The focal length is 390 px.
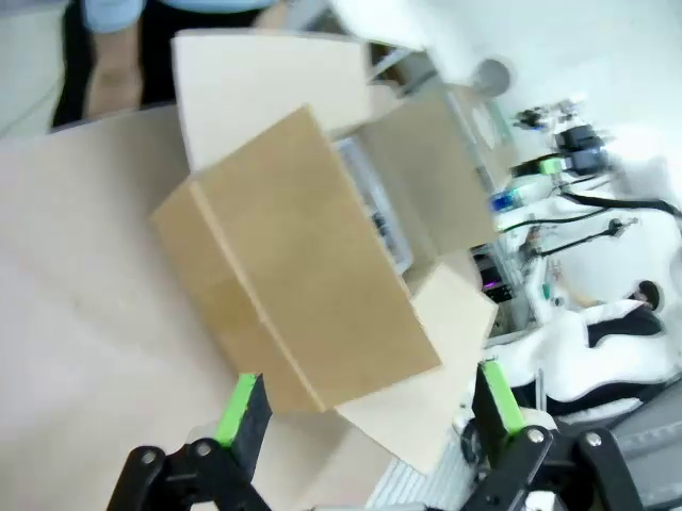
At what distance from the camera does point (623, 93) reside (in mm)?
2119

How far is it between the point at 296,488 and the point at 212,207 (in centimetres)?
33.6

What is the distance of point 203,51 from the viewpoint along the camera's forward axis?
0.938 ft

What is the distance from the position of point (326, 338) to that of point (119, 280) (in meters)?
0.208

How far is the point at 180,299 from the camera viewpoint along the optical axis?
1.247 ft

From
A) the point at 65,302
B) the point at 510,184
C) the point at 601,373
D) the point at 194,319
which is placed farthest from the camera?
the point at 510,184

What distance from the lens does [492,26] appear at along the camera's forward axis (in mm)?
2470

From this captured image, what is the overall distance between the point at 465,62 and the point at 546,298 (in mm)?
1540

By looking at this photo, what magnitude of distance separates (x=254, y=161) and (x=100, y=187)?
18.6cm

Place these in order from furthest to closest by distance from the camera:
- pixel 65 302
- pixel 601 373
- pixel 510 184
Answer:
pixel 510 184 → pixel 601 373 → pixel 65 302

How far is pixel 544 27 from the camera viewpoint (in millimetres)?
2258

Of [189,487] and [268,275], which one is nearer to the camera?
[189,487]

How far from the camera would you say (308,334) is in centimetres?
32.5

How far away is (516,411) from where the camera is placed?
0.102 metres

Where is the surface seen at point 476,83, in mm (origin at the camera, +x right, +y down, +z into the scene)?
(810, -1063, 2047)

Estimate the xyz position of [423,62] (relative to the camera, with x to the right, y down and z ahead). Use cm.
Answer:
(62.6, -151.4, 263.0)

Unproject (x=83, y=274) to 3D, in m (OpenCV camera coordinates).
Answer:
(-0.241, 0.012, 0.307)

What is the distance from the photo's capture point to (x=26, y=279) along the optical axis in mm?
261

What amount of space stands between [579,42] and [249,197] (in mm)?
3060

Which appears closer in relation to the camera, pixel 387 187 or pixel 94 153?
pixel 94 153

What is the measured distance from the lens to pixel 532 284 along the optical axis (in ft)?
6.005

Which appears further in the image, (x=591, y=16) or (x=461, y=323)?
(x=591, y=16)

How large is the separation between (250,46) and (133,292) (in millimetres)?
267
